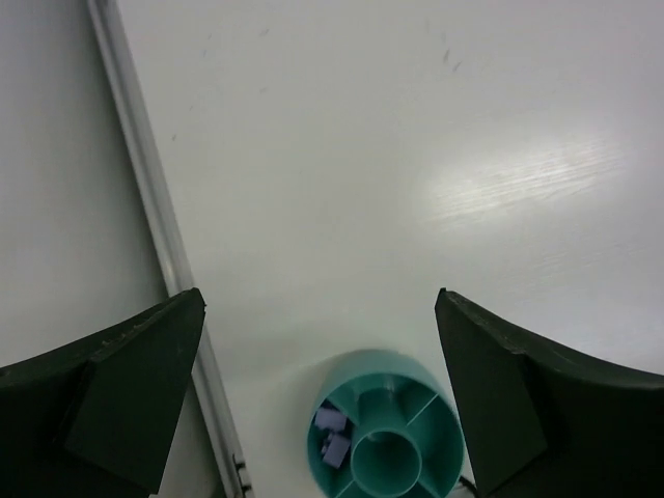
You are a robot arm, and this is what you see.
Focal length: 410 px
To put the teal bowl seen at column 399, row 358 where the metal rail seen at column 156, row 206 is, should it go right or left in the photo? left
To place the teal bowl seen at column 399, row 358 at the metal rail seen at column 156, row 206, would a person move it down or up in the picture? up
